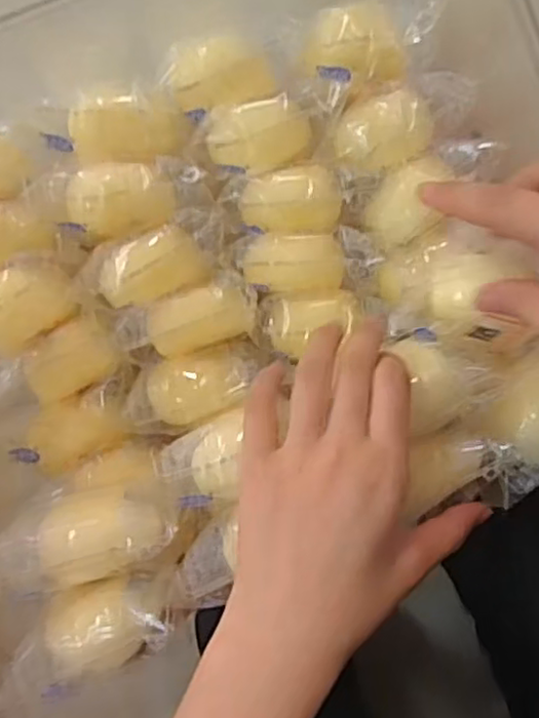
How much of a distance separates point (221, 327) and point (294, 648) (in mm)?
173

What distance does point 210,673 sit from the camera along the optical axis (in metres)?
0.264

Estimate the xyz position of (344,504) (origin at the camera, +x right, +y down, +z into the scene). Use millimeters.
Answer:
(30, 58, 275)

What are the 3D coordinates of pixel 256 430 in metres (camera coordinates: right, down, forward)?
(-0.005, 0.031, 0.304)

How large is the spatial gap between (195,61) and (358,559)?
0.853 ft

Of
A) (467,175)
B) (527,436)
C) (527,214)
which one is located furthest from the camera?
(467,175)

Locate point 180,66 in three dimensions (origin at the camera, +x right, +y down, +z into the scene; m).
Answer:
(-0.045, -0.150, 0.360)

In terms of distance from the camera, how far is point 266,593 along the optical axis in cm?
26.7

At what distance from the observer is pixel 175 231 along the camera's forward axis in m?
0.367

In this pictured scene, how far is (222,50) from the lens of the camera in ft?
1.191

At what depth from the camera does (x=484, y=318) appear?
31.5 centimetres

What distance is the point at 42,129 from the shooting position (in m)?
0.362

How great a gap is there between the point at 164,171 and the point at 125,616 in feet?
0.714

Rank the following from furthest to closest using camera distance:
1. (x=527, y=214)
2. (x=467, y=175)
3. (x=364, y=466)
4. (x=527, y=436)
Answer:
(x=467, y=175) > (x=527, y=436) > (x=364, y=466) > (x=527, y=214)

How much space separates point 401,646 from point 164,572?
23.7 cm

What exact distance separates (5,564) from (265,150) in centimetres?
24.0

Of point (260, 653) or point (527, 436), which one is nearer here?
point (260, 653)

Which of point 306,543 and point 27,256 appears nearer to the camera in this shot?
point 306,543

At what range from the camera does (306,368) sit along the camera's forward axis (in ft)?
0.997

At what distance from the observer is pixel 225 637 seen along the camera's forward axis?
0.877 feet

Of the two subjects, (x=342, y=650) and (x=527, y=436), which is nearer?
(x=342, y=650)

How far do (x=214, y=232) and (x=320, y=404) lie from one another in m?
0.123

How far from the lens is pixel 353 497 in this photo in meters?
0.275
